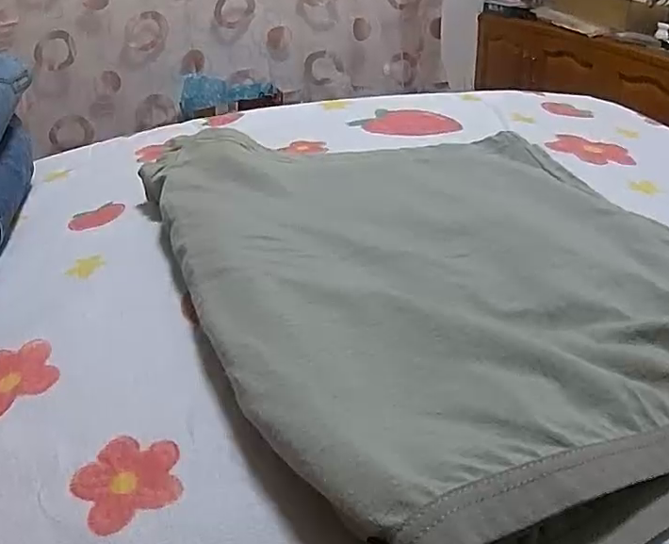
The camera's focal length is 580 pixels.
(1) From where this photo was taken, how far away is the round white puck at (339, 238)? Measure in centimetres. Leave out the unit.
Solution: Not visible.
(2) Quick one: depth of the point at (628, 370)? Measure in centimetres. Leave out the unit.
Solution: 15.3
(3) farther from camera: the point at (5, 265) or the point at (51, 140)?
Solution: point at (51, 140)
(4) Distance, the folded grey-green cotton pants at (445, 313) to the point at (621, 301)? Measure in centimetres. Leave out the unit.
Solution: 6.4
